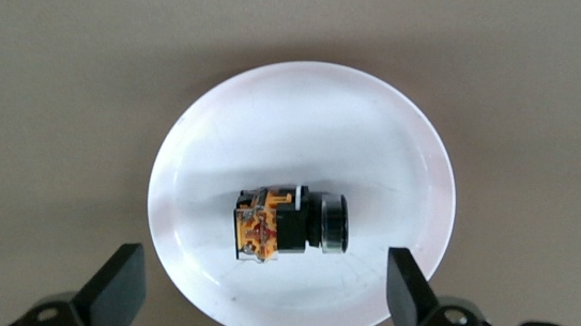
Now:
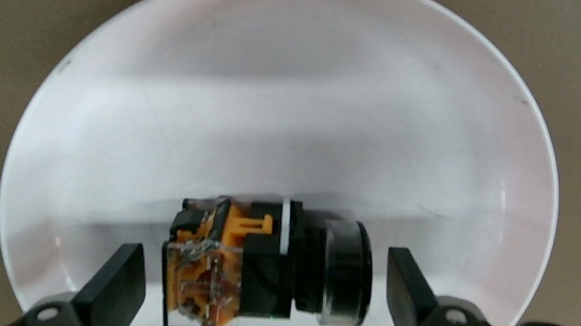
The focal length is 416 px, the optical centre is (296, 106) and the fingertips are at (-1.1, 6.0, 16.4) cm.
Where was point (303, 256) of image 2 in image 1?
[308, 212]
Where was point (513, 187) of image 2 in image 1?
[431, 169]
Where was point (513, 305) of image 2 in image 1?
[440, 240]
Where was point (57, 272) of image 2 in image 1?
[173, 235]
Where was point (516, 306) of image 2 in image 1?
[442, 240]
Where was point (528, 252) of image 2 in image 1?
[443, 207]
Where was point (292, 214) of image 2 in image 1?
[302, 192]
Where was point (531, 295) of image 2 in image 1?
[449, 234]
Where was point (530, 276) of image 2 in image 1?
[447, 222]
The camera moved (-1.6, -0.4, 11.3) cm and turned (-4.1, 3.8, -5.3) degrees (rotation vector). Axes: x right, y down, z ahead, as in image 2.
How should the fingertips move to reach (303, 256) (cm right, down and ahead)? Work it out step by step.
In image 1: (308, 212)
Lens distortion: small
Without the rotation = (308, 212) rotated by (4.1, -3.8, 5.3) degrees = (272, 180)
Disparity in y = 180 - 256 = -76 px
Pixels from centre = 180 - 106 = 74 px
Depth = (focal length × move down - pixels from centre × move ahead) / disparity = (416 × (-0.4) - 74 × 11.3) / (-76) = (-166.4 - 836.2) / (-76) = -1002.6 / (-76) = 13.2 cm
Right of the camera = (x - centre x) × depth / focal length = (303 - 296) × 13.2 / 416 = 0.2 cm
Down from the camera = (y - centre y) × depth / focal length = (256 - 106) × 13.2 / 416 = 4.8 cm
From the fingertips = (right, down, depth) - fingertips = (0.2, 4.8, 13.2) - (-1.1, 6.0, 16.4) = (1.3, -1.2, -3.2) cm
If I closed now, would that point be between the fingertips? maybe
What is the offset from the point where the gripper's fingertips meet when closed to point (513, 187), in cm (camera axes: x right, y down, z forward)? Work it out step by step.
In image 1: (431, 169)
Lens distortion: small
Without the rotation = (431, 169) rotated by (4.1, -3.8, 5.3) degrees = (395, 149)
Disparity in x = 395 - 513 = -118 px
Pixels from centre = 395 - 296 = 99 px
Depth = (focal length × move right - pixels from centre × move ahead) / disparity = (416 × (-1.6) - 99 × 11.3) / (-118) = (-665.6 - 1118.7) / (-118) = -1784.3 / (-118) = 15.1 cm
Right of the camera = (x - centre x) × depth / focal length = (513 - 296) × 15.1 / 416 = 7.9 cm
Down from the camera = (y - centre y) × depth / focal length = (187 - 106) × 15.1 / 416 = 2.9 cm
From the fingertips = (right, down, depth) - fingertips = (7.9, 2.9, 15.1) - (-1.1, 6.0, 16.4) = (9.0, -3.1, -1.3) cm
If I closed now, would that point be between the fingertips? no
